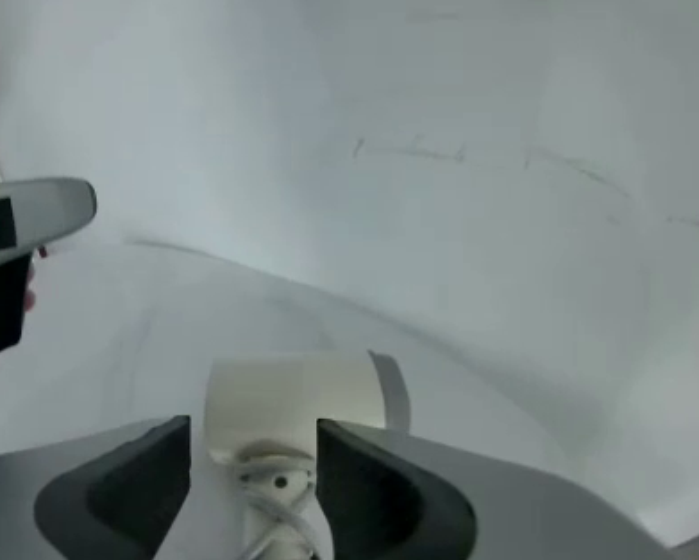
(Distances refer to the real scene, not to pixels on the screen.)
[request] Kindly provide the distance between the point at (165, 485) and the point at (378, 58).
[reply] 280mm.
[request] how far away is the point at (378, 58) from the camera in this shot
[reply] 177mm.
[request] Estimate how far the point at (181, 42) lies from the point at (218, 190) in the physical scene.
[reply] 185mm.
[request] The point at (181, 42): more than 100mm from the lens or not? True or false?
[reply] True.
[request] the point at (165, 485) vs the point at (124, 215), which is further away
[reply] The point at (124, 215).
[request] Please tell me the depth of the point at (236, 183) as seen from the camera.
[reply] 281mm.
[request] How much distance separates the camera from the point at (218, 190)?
[reply] 295mm.
[request] Find the depth of the point at (299, 203).
[reply] 266mm.
